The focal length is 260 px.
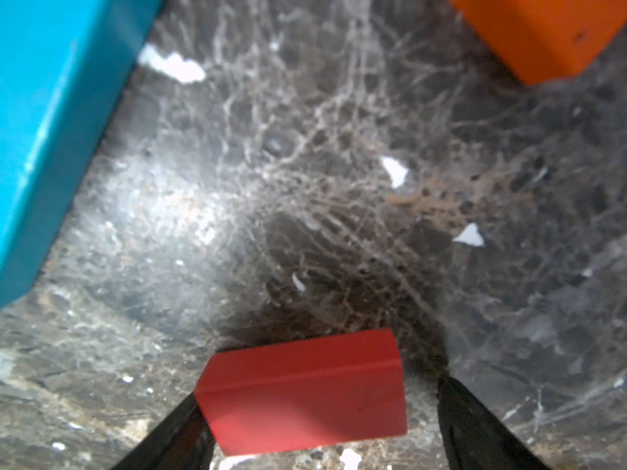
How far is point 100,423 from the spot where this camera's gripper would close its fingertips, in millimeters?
91

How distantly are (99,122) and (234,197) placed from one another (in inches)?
1.30

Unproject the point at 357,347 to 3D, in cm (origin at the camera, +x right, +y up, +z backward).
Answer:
(1.3, -3.1, -7.8)

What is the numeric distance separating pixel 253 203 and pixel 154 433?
6.2 centimetres

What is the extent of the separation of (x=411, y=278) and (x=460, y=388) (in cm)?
3.9

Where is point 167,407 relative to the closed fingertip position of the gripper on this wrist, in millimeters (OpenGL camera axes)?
(-59, -8, -7)

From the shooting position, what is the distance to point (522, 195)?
0.066m

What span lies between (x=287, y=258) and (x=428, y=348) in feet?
0.178

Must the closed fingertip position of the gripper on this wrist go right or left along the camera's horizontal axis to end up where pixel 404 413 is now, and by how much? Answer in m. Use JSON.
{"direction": "right", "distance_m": 0.023}

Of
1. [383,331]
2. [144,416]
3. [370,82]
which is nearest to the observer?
[370,82]

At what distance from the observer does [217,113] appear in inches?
2.52

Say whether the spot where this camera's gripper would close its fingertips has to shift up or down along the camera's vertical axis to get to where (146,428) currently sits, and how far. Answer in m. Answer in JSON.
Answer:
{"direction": "down", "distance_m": 0.019}

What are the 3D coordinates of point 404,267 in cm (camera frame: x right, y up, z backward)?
(2.7, -0.9, -7.5)

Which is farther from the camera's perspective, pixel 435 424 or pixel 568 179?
pixel 435 424

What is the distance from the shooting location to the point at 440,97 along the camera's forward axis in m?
0.060

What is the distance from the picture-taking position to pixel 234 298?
8.2 cm

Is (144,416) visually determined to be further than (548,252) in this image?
Yes

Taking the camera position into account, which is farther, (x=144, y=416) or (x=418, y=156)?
(x=144, y=416)

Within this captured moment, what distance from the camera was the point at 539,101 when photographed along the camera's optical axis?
0.059m

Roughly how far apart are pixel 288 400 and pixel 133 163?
73 mm

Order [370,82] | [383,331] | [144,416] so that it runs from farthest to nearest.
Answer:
[144,416]
[383,331]
[370,82]

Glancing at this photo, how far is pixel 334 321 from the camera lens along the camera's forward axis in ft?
0.272

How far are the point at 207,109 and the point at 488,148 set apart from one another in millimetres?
68

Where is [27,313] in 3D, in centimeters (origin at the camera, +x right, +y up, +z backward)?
(-9.2, -2.4, -8.8)

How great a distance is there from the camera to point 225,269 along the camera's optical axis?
7.8 centimetres

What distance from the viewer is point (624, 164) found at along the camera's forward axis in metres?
0.062

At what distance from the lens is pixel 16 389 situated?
0.332ft
